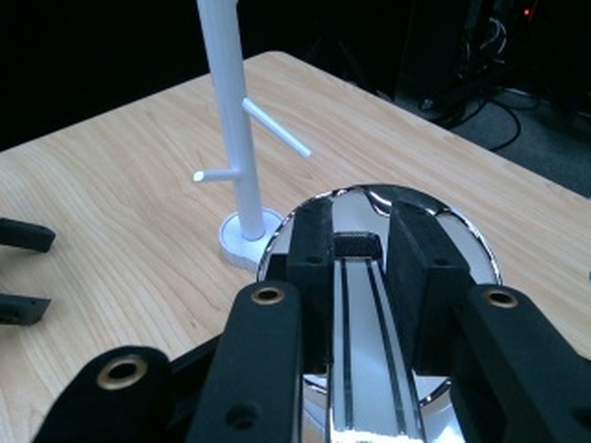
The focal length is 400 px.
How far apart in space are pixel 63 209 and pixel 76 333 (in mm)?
148

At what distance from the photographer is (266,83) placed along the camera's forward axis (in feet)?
1.830

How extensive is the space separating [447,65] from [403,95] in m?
0.235

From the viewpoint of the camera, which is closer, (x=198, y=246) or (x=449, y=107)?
(x=198, y=246)

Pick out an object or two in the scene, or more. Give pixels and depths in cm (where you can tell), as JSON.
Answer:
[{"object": "chrome handle strip", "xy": [362, 340]}, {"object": "stand", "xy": [235, 120], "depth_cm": 26.4}]

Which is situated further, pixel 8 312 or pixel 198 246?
pixel 198 246

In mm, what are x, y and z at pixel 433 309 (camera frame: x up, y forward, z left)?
(-17, 75, -26)

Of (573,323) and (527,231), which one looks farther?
(527,231)

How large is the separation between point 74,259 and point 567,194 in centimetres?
46.2

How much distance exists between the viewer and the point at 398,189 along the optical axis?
22.0 centimetres

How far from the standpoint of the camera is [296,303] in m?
0.070

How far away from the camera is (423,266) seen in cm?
7.4

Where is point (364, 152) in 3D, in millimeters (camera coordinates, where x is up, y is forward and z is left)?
(76, 440, -77)

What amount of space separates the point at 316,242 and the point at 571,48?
155.4 centimetres

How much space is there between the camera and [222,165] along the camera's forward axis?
0.437 meters

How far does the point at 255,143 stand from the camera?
0.463 metres

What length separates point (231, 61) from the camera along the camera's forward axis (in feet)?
0.782

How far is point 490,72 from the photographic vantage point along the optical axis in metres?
1.606
